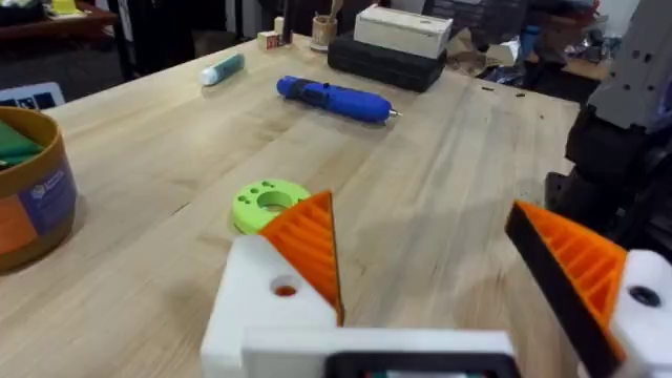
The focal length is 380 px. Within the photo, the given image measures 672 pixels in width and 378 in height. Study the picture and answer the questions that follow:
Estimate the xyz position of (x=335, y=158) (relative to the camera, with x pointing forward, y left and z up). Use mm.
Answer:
(544, -4, 50)

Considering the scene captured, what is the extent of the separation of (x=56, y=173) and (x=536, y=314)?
44.9 centimetres

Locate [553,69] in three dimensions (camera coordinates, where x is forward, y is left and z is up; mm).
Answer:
(1756, -1015, 566)

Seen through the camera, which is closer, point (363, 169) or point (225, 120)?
point (363, 169)

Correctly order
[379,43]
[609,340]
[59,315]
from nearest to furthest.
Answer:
[609,340] < [59,315] < [379,43]

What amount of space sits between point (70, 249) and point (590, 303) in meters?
0.41

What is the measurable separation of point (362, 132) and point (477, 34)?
1274 millimetres

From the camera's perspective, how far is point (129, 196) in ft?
1.40

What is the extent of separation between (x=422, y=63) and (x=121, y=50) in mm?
2402

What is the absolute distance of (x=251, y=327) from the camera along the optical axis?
0.11m

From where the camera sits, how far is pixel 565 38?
5.876ft

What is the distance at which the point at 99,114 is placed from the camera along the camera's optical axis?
57.2cm

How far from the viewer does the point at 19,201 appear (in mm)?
303

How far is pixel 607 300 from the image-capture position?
0.17 m

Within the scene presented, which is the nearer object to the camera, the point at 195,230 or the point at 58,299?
the point at 58,299

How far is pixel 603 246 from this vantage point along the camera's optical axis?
0.502ft

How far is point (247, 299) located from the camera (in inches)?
4.88

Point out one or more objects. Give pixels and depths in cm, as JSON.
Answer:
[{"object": "teal marker", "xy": [223, 69], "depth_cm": 72.4}, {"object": "orange ribbed wedge", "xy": [310, 247], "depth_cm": 15.7}]
